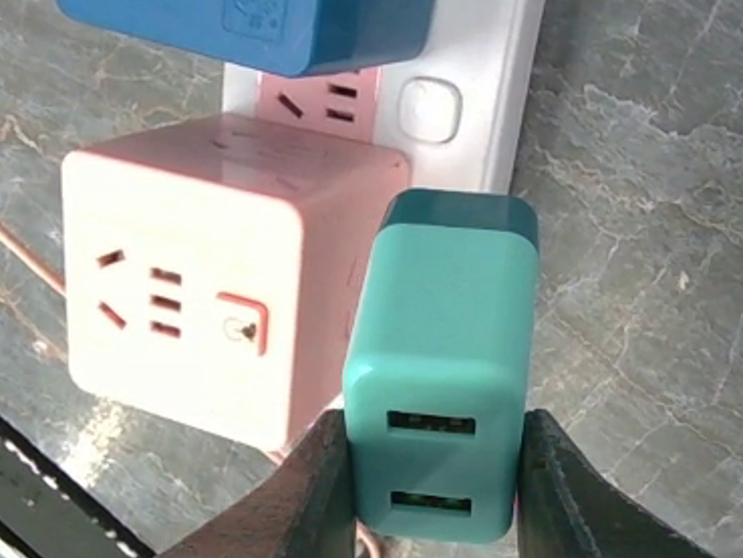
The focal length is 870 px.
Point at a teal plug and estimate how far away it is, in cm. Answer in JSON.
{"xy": [437, 357], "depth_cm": 11.9}
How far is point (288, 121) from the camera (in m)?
0.23
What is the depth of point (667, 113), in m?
0.23
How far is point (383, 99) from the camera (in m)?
0.22
